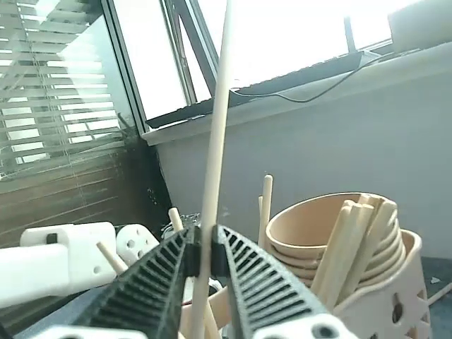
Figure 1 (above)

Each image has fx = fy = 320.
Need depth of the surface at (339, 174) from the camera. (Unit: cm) I'd say 54.4 centimetres.
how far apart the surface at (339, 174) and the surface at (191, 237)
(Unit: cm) Roughly 47.6 centimetres in a straight line.
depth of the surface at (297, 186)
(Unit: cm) Around 60.9 centimetres.
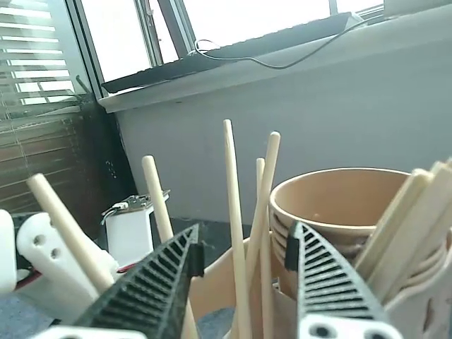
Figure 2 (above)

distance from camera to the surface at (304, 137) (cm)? I'd estimate 50.3 centimetres.
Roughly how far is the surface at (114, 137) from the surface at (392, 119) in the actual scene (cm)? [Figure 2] I'd say 63.9 centimetres.
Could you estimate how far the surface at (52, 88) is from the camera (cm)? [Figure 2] The depth is 73.9 centimetres.
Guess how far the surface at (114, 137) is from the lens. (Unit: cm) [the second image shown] Maybe 81.9 centimetres.
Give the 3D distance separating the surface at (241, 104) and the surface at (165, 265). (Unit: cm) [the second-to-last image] 54.2 centimetres or so.
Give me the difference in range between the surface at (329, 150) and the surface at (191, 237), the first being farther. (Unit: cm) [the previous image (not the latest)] 42.7 centimetres behind.
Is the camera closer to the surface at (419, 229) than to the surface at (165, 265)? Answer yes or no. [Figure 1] No
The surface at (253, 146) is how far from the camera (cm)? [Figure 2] Its depth is about 57.0 centimetres.
